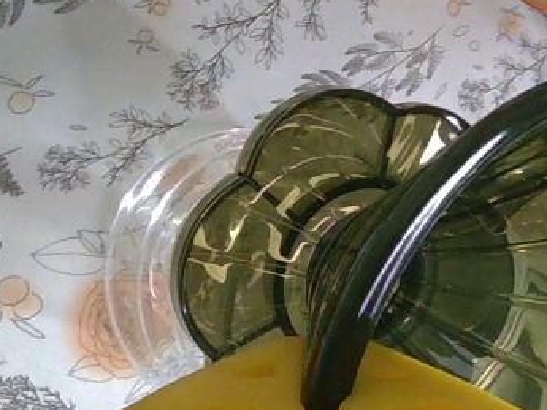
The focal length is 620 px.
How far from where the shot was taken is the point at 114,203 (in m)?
0.24

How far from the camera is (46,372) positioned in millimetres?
233

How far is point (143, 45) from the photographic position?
0.784 ft

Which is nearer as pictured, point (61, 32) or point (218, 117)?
point (61, 32)

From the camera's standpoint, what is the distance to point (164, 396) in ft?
0.25

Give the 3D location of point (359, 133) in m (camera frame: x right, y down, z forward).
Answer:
(0.020, -0.017, 0.146)

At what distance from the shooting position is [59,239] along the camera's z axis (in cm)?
23.1

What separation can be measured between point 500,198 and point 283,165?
5.2 cm

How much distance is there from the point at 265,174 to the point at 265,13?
0.14m

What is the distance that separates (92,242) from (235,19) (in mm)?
106

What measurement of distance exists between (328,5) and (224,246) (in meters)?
0.17

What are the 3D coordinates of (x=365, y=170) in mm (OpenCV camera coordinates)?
(22, -8, 145)

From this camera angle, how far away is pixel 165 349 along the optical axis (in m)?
0.25

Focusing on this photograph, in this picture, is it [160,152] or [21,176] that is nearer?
[21,176]

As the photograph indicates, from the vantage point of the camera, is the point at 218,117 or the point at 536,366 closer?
the point at 536,366

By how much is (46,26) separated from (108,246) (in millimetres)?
85

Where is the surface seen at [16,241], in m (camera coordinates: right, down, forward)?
(-0.091, 0.012, 0.226)

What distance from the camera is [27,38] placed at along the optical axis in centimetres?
22.1

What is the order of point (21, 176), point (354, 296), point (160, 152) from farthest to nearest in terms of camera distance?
point (160, 152)
point (21, 176)
point (354, 296)

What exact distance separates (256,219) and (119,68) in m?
0.12

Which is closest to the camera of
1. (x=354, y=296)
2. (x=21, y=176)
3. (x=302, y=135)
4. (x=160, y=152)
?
(x=354, y=296)

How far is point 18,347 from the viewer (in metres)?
0.23

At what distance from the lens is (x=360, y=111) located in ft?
0.48
